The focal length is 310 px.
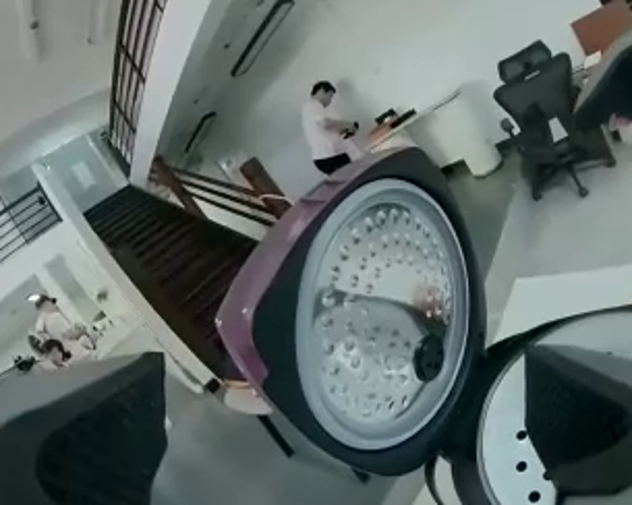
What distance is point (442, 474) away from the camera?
29.7 centimetres

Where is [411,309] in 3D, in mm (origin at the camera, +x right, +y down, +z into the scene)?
(87, 54, 281)

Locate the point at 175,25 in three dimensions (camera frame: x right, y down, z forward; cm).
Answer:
(-123.4, -184.8, 208.9)

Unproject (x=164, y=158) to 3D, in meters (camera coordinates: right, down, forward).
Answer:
(-2.372, -1.398, 4.469)

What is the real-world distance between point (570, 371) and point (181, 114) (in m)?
4.160

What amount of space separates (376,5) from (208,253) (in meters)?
3.220

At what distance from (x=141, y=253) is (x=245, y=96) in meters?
2.481

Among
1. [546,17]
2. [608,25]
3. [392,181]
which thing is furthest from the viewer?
[546,17]

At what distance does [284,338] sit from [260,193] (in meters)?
2.838

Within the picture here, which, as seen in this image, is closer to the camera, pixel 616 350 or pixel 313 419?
pixel 313 419

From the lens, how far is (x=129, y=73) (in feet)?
10.791

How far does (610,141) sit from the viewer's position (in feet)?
5.272

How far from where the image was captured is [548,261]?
1.564 metres

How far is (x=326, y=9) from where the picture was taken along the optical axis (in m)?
2.468

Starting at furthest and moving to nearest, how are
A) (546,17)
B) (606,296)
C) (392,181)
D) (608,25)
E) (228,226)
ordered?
(228,226) > (546,17) > (608,25) > (606,296) > (392,181)

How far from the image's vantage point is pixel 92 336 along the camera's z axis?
4506mm

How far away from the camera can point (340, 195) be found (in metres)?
0.210

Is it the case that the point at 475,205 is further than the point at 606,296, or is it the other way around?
the point at 475,205

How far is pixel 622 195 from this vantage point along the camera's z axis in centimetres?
139.3

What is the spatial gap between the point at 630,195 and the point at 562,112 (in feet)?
2.232

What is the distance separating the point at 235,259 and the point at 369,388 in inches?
136.63

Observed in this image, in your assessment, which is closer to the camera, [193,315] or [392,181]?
[392,181]

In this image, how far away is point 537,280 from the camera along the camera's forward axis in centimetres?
58.7
